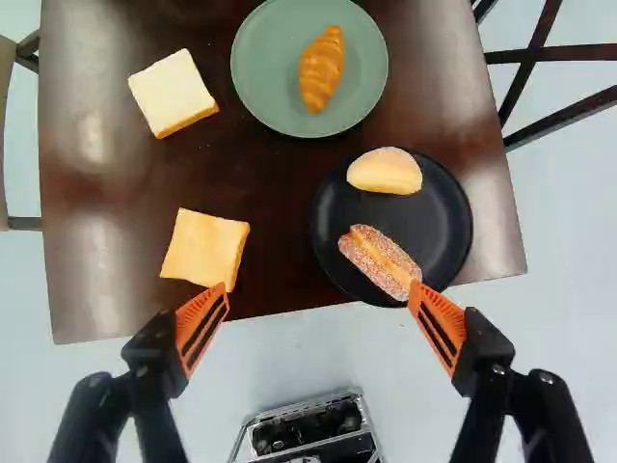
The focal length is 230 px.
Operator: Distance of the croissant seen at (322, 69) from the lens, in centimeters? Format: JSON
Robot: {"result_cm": 34.4}
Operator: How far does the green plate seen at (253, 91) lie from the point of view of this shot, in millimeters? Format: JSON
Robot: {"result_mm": 378}
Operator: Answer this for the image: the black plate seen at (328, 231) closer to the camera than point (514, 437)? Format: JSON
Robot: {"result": true}
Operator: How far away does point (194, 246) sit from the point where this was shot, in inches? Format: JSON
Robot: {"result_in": 14.0}
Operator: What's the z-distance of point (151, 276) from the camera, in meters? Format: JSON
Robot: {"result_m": 0.369}
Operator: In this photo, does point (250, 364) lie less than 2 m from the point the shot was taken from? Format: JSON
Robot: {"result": true}
